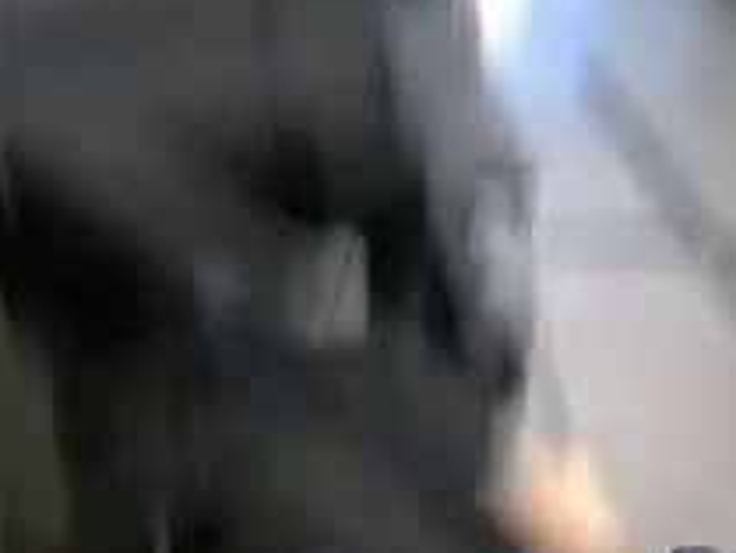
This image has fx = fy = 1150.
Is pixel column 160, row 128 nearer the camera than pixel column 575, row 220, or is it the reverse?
Pixel column 160, row 128

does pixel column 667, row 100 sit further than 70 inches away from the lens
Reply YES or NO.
YES

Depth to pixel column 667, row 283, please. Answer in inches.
111.4 inches

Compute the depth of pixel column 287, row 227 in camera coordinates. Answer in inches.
6.7 inches

